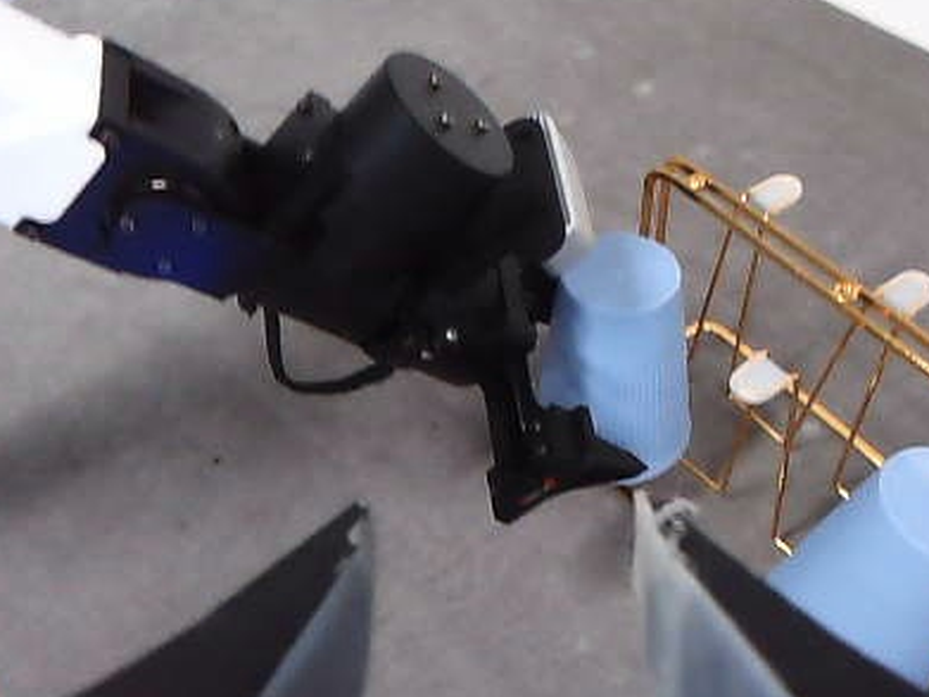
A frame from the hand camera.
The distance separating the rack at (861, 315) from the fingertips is 14 inches.
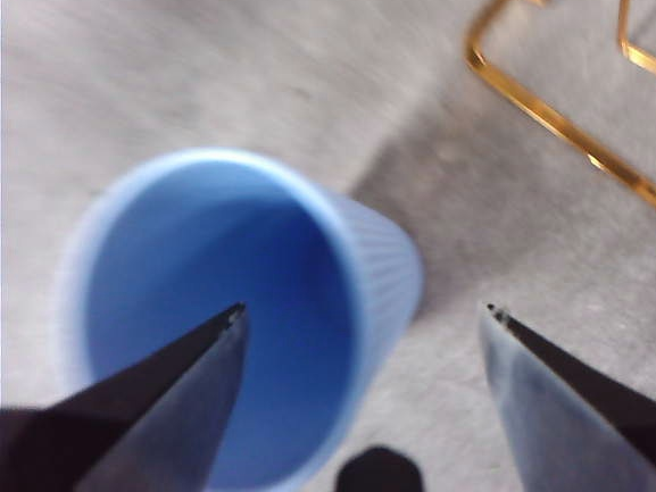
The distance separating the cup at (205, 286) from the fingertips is 3 inches.
